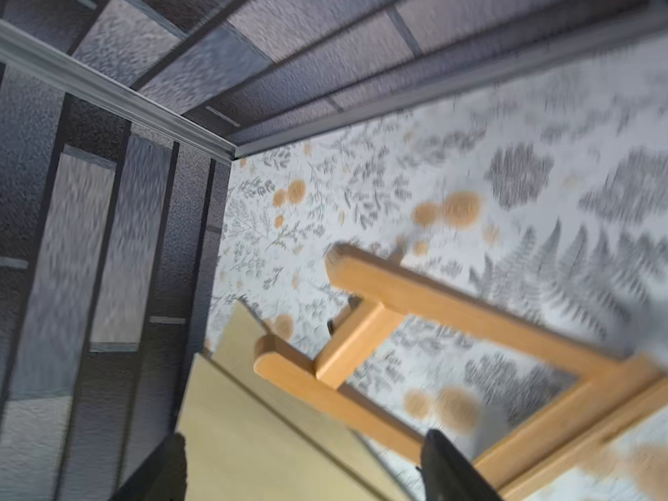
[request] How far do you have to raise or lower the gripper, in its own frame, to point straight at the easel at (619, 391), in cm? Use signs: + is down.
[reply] 9.3
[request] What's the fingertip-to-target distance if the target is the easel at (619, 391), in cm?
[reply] 25.7
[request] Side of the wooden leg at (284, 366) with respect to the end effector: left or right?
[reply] left
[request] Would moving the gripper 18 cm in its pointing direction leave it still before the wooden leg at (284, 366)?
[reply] No.
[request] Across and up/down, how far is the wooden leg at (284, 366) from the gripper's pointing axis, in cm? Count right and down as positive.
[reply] (-1.1, 4.9)
